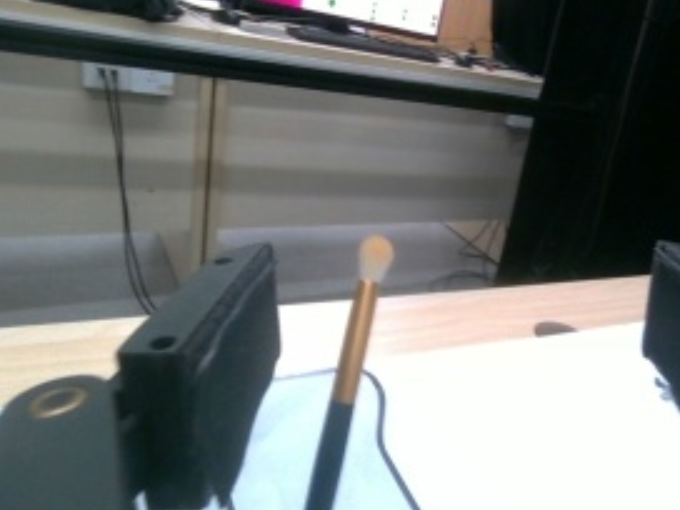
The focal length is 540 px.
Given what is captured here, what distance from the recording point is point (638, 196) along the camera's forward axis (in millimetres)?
1347

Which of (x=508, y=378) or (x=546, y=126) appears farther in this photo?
(x=546, y=126)

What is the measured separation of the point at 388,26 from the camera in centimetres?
171.5

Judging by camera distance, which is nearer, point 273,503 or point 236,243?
point 273,503

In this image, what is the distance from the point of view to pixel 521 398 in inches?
12.63

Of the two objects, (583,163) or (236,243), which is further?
(236,243)

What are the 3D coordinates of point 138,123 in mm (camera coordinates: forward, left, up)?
(1273, 445, 295)

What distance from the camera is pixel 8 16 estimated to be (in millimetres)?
959

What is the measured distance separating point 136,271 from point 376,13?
1.05m

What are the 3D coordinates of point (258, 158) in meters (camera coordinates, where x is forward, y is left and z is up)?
(1.452, 0.207, 0.252)

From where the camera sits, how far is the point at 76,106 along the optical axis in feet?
3.95

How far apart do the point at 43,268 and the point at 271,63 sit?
981 millimetres

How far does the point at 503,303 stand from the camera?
0.47 meters

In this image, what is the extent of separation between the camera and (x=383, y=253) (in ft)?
0.54

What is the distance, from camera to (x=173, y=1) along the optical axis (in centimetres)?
121.5

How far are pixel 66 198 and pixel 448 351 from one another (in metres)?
1.17

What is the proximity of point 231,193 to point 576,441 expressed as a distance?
4.198 feet
